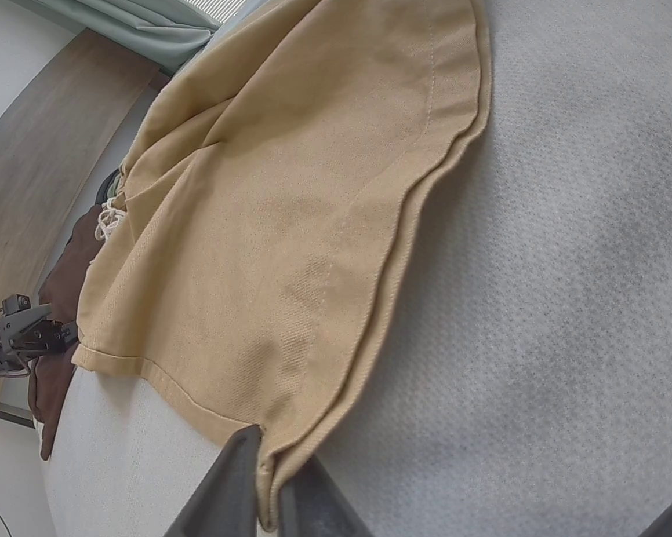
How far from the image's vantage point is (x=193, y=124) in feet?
0.663

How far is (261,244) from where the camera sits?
0.127 meters

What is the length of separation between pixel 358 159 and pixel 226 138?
0.390 feet

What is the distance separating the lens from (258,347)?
0.098m

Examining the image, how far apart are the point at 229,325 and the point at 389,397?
0.240 feet

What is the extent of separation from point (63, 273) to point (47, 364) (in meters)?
0.150

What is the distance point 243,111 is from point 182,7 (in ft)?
3.955

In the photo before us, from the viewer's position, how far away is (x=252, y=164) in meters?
0.161

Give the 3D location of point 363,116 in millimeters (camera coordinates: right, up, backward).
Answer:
(13, 63, -120)

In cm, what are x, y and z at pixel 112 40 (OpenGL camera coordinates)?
(-82.8, 93.7, -79.9)

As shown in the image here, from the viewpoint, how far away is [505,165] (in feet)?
0.264

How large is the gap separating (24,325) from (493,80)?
0.472 m

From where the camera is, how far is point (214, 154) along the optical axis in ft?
0.613

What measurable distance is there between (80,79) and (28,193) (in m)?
0.522

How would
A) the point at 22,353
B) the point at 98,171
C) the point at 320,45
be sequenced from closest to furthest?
the point at 320,45 → the point at 22,353 → the point at 98,171

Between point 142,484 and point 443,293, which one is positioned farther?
point 142,484

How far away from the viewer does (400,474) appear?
0.218ft

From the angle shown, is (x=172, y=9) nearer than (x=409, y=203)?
No

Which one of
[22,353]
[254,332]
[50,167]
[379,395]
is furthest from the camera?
[50,167]

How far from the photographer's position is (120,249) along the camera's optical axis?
0.222 m

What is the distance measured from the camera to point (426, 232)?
3.50 inches

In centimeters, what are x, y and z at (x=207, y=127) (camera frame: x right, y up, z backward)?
(-9.2, 10.8, -19.9)

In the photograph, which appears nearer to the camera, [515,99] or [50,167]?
[515,99]
